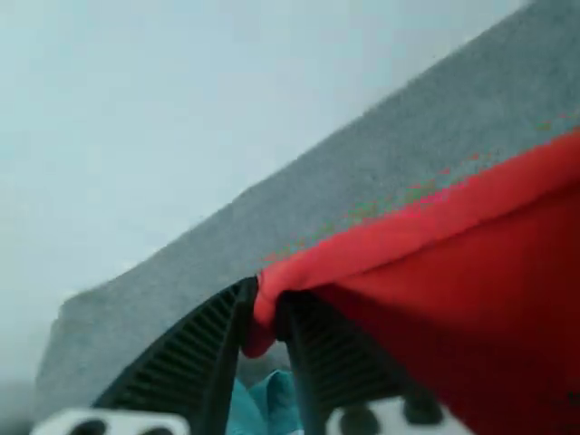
camera to the surface at (x=321, y=198) distance pls
a: 2.7 inches
b: 5.1 inches
c: 9.9 inches
d: 19.0 inches
Answer: d: 19.0 inches
Depth estimate for the surface at (x=129, y=217), please.
a: 32.7 inches
b: 13.1 inches
c: 20.7 inches
Answer: c: 20.7 inches
Between the surface at (x=466, y=49) and the surface at (x=487, y=139), which is at greater depth?
a: the surface at (x=466, y=49)
b: the surface at (x=487, y=139)
Answer: a: the surface at (x=466, y=49)
